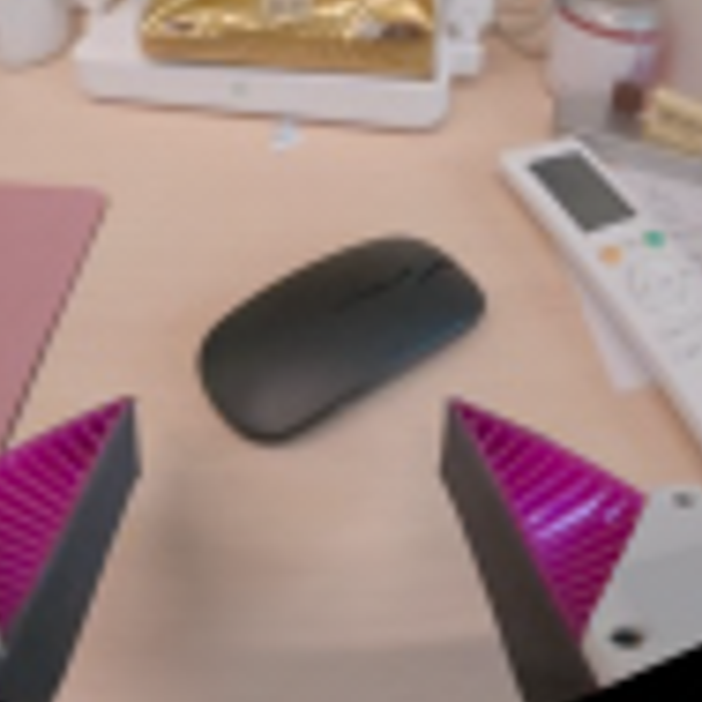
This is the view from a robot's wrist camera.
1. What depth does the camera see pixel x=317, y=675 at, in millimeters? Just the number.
180
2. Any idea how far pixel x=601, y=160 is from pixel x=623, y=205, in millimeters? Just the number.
61
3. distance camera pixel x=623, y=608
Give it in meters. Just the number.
0.085
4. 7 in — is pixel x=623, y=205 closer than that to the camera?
no
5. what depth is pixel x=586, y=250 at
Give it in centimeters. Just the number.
25.9
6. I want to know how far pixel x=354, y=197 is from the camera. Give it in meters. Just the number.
0.306
